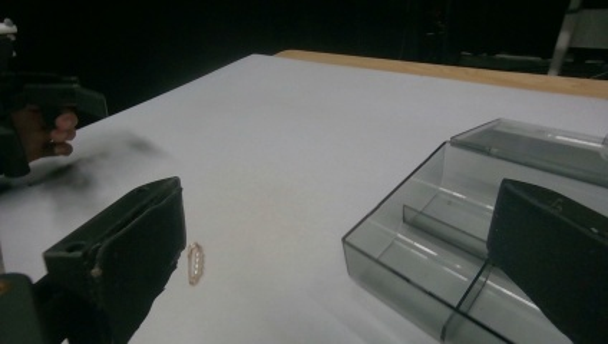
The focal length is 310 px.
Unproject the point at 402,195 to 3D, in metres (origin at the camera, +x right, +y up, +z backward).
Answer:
(0.066, -0.016, -0.208)

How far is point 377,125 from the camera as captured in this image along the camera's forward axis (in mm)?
357

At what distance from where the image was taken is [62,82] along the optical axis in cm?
34.0

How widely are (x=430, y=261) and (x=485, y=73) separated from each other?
34.1 cm

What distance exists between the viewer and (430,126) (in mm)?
336

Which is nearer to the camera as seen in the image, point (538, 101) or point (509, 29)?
point (538, 101)

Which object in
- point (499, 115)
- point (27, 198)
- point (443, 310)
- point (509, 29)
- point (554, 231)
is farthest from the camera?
point (509, 29)

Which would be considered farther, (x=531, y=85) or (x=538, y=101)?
(x=531, y=85)

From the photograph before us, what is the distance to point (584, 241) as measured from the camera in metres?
0.062

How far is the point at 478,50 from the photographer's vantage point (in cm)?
169.0

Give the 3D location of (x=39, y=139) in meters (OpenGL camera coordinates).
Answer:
(-0.308, 0.037, -0.360)

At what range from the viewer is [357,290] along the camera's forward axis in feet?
0.653

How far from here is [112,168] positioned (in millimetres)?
380

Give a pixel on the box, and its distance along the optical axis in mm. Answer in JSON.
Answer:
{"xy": [430, 242], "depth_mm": 212}

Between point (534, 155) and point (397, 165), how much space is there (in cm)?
11.5

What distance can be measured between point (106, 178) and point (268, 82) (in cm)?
28.5

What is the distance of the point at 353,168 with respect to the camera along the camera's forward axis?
30.0 cm

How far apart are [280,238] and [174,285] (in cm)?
8.4
